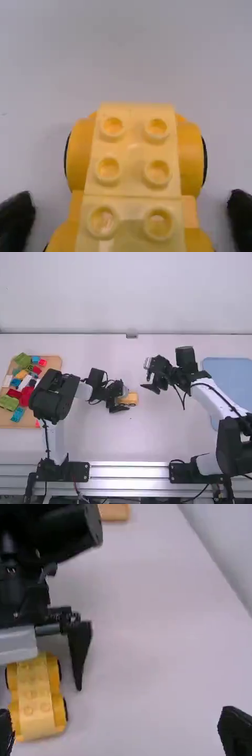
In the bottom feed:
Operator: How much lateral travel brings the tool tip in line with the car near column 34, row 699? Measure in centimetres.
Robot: Left by 8.5 centimetres.
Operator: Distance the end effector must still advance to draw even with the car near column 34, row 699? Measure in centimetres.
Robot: 10.5 centimetres.
